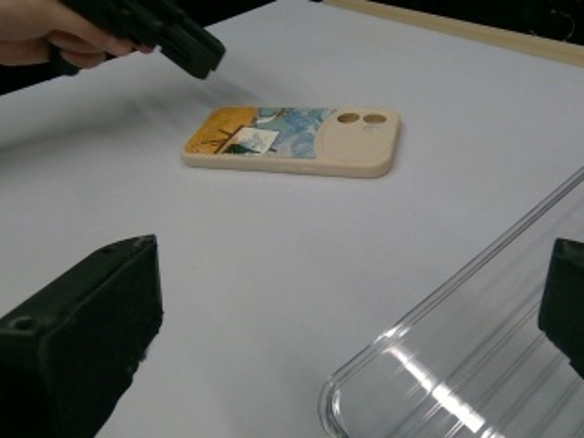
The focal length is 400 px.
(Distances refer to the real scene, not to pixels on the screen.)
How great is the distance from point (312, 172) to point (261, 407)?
0.527ft

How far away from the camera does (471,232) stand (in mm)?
220

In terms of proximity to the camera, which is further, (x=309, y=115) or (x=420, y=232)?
(x=309, y=115)

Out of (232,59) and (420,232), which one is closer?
(420,232)

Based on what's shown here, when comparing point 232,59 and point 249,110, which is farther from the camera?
point 232,59

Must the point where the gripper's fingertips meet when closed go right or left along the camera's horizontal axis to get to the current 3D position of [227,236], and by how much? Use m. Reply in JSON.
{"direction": "left", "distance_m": 0.055}

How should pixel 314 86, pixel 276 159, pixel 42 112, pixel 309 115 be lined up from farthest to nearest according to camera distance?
pixel 42 112, pixel 314 86, pixel 309 115, pixel 276 159

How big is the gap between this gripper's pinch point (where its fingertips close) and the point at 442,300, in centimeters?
10.5

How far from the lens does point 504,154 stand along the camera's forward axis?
10.25 inches

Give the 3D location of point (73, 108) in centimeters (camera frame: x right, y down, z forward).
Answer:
(-23.5, -11.9, 43.7)

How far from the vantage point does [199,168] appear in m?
0.314

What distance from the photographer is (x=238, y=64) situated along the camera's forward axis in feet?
1.456

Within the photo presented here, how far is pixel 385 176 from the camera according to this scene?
267mm

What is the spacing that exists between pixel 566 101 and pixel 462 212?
149 mm

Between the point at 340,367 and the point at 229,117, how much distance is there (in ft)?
0.778

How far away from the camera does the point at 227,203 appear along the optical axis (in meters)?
0.277

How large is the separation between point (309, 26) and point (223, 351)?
0.423 meters

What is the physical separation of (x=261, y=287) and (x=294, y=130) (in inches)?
5.66

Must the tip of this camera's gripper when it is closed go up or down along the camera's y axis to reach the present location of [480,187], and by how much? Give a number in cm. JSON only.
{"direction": "up", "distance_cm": 2.6}

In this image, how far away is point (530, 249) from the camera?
0.204 m

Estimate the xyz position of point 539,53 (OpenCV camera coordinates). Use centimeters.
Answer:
(22.5, -15.1, 34.9)

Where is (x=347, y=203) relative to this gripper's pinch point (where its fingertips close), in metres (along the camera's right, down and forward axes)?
(0.022, -0.016, 0.143)

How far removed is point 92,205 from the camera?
1.003 ft

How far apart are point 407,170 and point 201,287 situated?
0.154m

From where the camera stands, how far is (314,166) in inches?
11.03

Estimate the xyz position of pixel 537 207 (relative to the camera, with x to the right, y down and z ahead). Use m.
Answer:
(0.141, -0.007, 0.221)

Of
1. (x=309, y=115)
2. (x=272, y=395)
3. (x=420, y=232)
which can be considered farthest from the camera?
(x=309, y=115)
